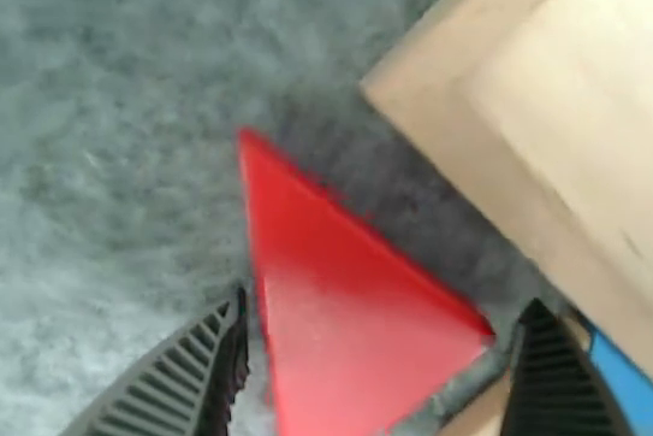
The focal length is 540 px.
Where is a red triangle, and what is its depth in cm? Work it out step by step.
Position in the image: (345, 336)
Endpoints: (259, 319), (452, 291)
Apparent size = √((452 − 259)² + (319 − 291)²) = 195 px
True size ≈ 4.0 cm
Depth = focal length × true size ÷ apparent size = 540 × 4.0 ÷ 195 = 11.1 cm
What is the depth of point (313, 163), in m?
0.110
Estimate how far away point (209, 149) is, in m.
0.107
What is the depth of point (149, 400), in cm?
9.1
